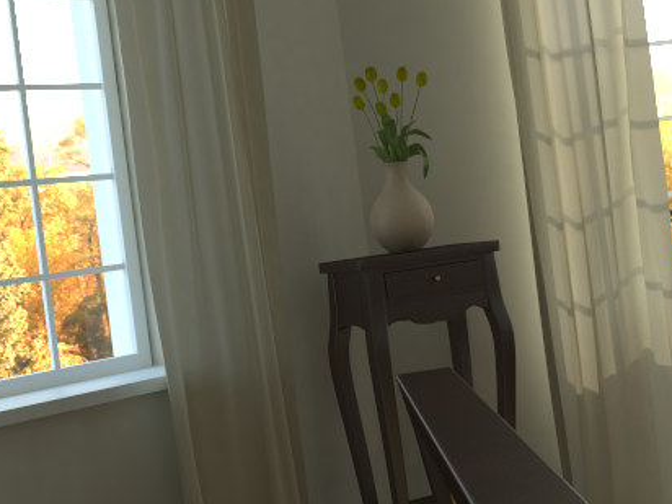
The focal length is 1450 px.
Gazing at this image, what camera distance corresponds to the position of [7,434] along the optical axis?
4051mm

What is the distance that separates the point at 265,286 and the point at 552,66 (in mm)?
1284

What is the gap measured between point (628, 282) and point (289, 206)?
122 cm

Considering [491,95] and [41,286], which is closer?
[41,286]

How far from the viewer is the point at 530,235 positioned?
497 cm

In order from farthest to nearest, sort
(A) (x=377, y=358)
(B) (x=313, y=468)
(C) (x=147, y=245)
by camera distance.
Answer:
(B) (x=313, y=468)
(A) (x=377, y=358)
(C) (x=147, y=245)

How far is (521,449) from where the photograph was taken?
87cm

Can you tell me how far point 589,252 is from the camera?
492 centimetres

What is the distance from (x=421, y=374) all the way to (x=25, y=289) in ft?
10.8

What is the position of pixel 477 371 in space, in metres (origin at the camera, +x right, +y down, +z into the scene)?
(0.50, 0.42, 5.11)

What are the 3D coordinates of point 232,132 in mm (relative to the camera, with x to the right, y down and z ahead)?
(-310, -363, 4467)

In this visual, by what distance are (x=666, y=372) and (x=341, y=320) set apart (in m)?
1.17

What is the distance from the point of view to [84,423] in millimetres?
4225

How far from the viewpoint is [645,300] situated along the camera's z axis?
5.05 metres

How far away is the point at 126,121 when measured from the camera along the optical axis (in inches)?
188

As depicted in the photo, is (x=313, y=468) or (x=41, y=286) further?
(x=313, y=468)

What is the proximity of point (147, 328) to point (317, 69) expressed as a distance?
41.0 inches

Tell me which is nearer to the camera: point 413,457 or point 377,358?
point 377,358

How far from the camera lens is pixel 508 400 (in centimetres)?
473

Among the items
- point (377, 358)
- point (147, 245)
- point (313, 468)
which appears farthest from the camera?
point (313, 468)

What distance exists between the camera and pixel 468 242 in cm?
510

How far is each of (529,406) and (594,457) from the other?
12.5 inches

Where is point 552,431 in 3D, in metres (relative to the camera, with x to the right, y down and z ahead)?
(0.77, 0.64, 5.12)
